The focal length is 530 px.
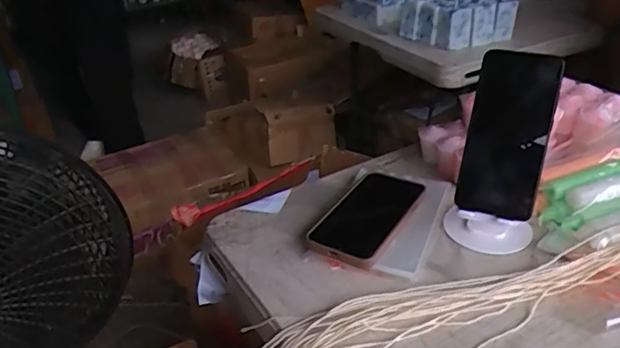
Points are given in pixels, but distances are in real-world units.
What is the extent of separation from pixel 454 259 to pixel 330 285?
5.55 inches

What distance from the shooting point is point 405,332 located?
46.5 cm

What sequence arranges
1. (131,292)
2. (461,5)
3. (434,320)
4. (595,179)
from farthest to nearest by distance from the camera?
1. (131,292)
2. (461,5)
3. (595,179)
4. (434,320)

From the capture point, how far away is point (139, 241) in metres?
1.62

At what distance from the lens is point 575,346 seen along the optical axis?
0.45m

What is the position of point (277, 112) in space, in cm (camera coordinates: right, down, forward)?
(-11.1, -20.7, 176.8)

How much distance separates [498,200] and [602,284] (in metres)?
0.12

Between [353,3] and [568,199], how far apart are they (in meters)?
0.95

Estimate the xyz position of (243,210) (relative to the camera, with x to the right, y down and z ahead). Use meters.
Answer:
(-0.083, 0.045, 0.655)

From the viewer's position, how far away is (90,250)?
0.70 metres

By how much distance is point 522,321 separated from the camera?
478 mm

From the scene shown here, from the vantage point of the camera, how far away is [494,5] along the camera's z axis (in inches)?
44.69

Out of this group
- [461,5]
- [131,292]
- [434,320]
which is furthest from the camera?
[131,292]

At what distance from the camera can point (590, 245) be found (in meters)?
0.52

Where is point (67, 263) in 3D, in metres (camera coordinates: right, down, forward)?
(-0.313, 0.116, 0.680)

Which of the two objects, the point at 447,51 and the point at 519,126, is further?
the point at 447,51

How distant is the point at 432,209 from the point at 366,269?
0.13 meters

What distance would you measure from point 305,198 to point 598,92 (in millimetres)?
411

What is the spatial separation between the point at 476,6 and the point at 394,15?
0.25 metres

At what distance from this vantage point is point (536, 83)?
1.651 ft

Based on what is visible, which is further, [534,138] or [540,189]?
[540,189]

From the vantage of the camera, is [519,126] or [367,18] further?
[367,18]

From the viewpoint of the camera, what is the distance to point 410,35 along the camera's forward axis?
1.21 metres
